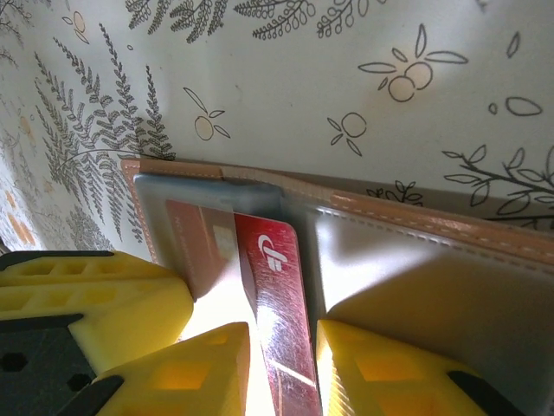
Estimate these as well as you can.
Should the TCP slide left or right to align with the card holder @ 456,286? Confirmed: right.
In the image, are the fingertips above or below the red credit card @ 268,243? In the image, the fingertips are below the red credit card @ 268,243.
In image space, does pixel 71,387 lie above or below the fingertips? In the camera image, pixel 71,387 is below the fingertips.
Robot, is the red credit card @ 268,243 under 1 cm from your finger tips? no
